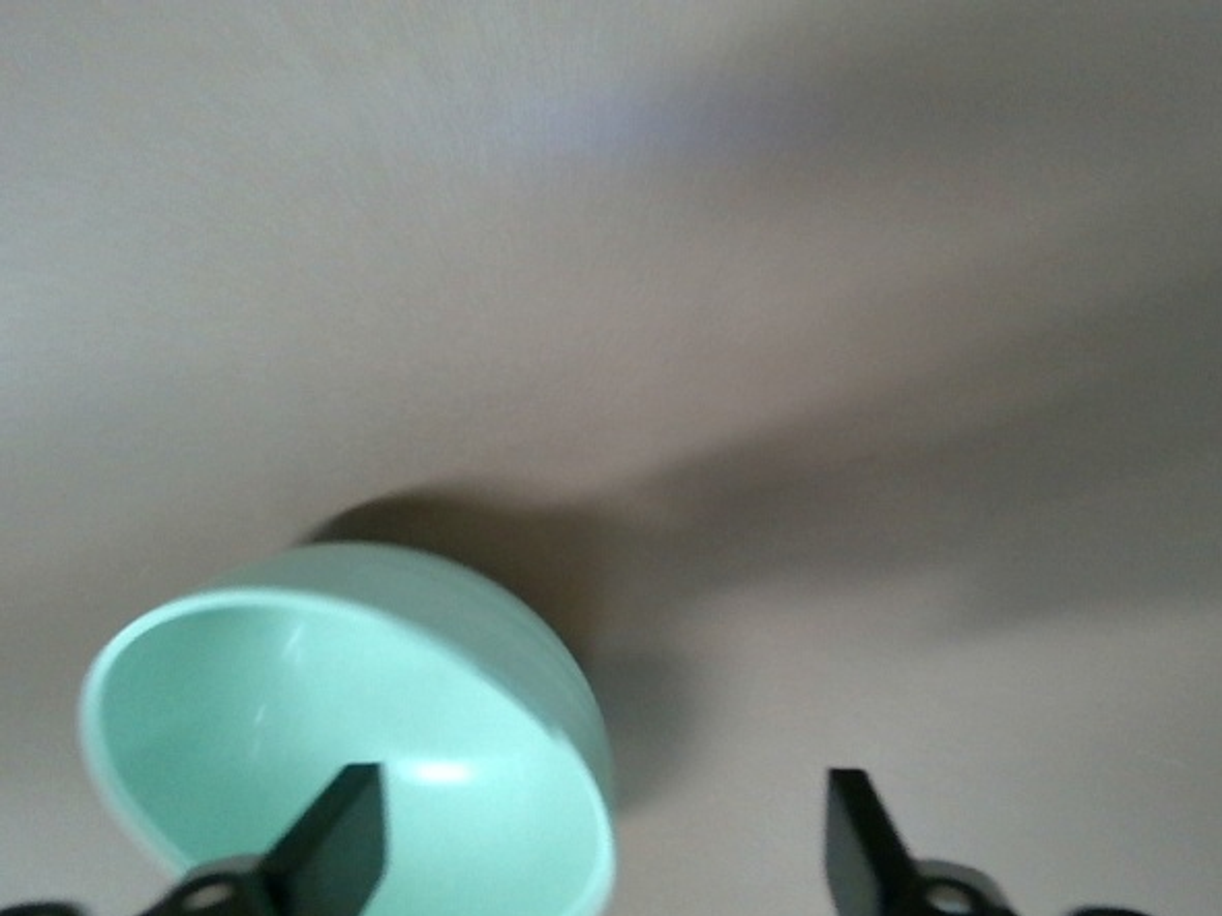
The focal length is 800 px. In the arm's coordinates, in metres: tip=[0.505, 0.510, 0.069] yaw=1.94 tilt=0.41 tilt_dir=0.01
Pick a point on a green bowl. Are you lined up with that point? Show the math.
Green bowl: pixel (327, 656)
Spot straight below the gripper: (663, 592)
Error right in the image ≈ -0.097 m
Error up in the image ≈ -0.020 m
Image right, in the arm's axes = (cos(yaw), sin(yaw)) = (cos(1.94), sin(1.94)) = (-0.361, 0.933)
Image up, in the arm's axes = (-sin(yaw), cos(yaw)) = (-0.933, -0.361)
Move = error right * image right + error up * image up = -0.097 * (-0.361, 0.933) + (-0.020) * (-0.933, -0.361) = (0.054, -0.083) m
Goal = tip + move = (0.505, 0.510) + (0.054, -0.083) = (0.559, 0.427) m
Distance to move = sqrt(0.054^2 + (-0.083)^2) = 0.099 m
Lined up (within 0.02 m)? 0.099 >= 0.02, so no
